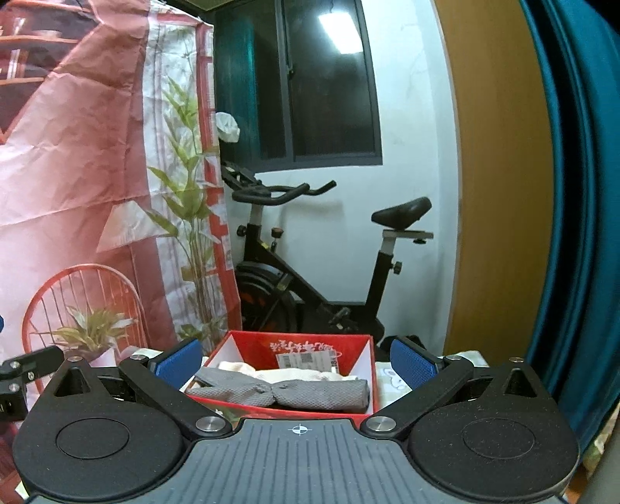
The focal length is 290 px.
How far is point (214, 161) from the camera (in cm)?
107.8
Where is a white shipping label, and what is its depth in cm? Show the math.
Position in the image: (307, 360)
Edge pixels: (277, 361), (337, 361)
Size in the image = 337 - 277 = 60 px
Physical size ≈ 13.3 cm
Depth = focal length × physical size / size in the image = 290 × 13.3 / 60 = 64.3 cm
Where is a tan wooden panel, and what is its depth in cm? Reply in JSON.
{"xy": [500, 186], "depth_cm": 61.0}
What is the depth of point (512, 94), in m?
0.51
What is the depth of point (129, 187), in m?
0.72
